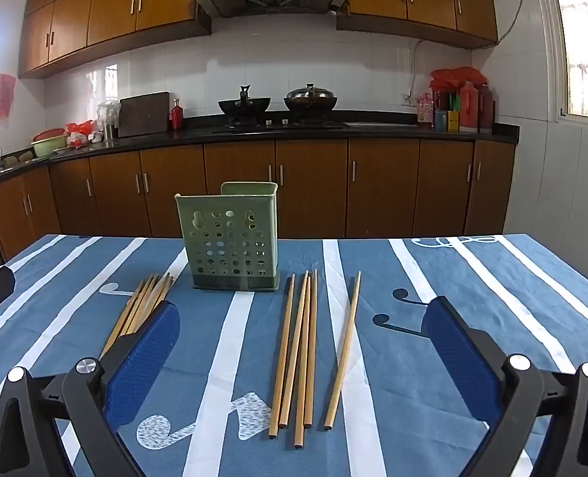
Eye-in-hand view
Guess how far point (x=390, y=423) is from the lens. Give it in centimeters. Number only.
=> 21.7
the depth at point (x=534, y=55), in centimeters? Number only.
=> 107.5
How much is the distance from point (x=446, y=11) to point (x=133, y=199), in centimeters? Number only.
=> 229.4
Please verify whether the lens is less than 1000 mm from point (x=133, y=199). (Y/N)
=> N
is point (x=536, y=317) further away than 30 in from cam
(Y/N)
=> N
